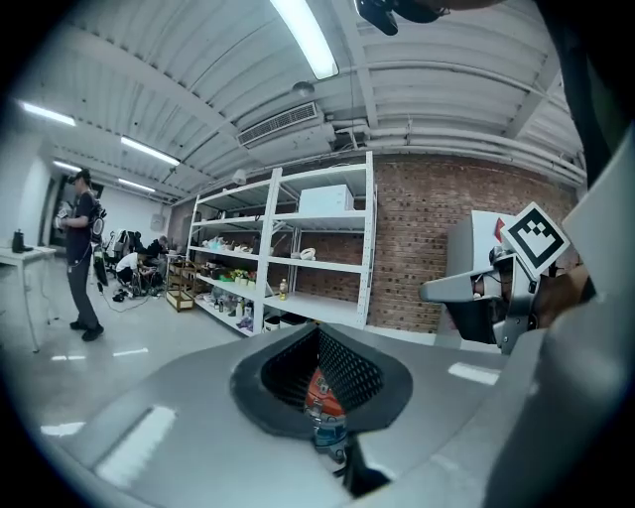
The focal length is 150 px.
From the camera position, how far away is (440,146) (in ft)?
4.020

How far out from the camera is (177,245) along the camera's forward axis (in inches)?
139.91

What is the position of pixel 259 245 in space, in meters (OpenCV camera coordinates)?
(-0.605, -0.067, 1.521)

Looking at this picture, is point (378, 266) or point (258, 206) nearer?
point (378, 266)

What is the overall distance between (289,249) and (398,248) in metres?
1.396

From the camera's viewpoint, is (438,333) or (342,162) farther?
(342,162)

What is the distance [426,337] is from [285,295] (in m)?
1.594

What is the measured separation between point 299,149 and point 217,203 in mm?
1668

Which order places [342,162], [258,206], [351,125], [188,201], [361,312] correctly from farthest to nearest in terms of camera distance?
1. [188,201]
2. [258,206]
3. [342,162]
4. [351,125]
5. [361,312]

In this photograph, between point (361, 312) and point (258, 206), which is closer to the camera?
point (361, 312)

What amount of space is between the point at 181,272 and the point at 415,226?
11.418ft

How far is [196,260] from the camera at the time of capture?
301.3cm

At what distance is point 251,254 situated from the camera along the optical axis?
58.69 inches

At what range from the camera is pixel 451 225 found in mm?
1329

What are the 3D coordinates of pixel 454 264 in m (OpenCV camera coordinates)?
(1.288, 0.117, 1.106)

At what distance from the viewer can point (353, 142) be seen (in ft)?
5.100

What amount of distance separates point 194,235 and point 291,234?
2.202 meters

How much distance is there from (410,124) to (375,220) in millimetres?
1160

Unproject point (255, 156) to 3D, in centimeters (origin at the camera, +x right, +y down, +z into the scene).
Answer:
(-96.5, -150.8, 203.0)

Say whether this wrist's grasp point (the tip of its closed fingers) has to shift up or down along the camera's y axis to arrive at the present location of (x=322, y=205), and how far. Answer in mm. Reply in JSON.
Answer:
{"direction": "up", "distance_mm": 454}

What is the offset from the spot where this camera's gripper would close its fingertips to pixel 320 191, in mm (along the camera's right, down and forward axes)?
(29, -595, 1186)

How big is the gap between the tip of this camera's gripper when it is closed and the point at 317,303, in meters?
1.441

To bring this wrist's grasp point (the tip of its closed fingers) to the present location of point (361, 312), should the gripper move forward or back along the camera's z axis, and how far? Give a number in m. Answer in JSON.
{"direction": "forward", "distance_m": 0.907}

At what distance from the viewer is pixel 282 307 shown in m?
1.295

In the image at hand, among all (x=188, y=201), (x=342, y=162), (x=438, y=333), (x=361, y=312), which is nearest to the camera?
(x=361, y=312)

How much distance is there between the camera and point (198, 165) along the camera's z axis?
102.87 inches

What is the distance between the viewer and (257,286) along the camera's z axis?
1422mm
